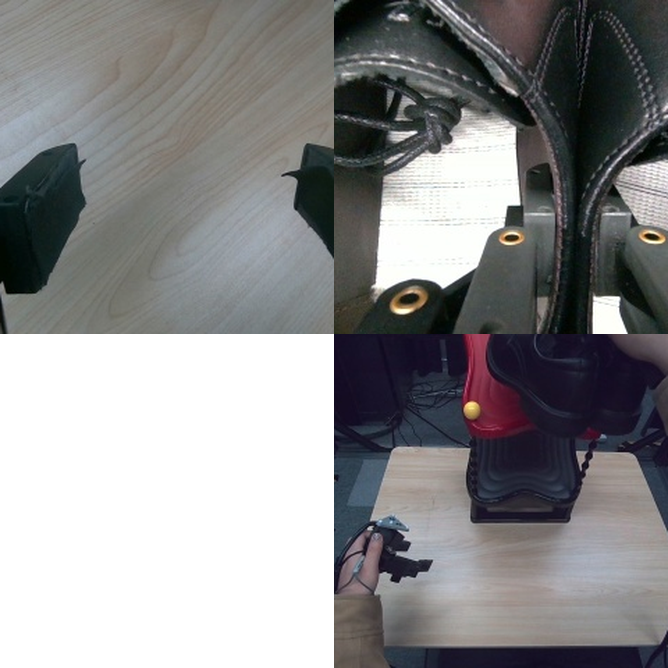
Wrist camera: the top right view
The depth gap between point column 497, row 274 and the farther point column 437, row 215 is 0.173 metres.
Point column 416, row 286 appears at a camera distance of 0.062 metres.
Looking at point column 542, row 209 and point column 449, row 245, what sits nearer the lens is point column 542, row 209.
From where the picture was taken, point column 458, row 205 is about 0.231 metres away.
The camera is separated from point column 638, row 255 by 0.064 metres.
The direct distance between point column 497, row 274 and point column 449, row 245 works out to 0.176 metres.
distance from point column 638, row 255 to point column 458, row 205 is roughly 0.179 metres
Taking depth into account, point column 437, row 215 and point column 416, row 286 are 0.175 metres apart.
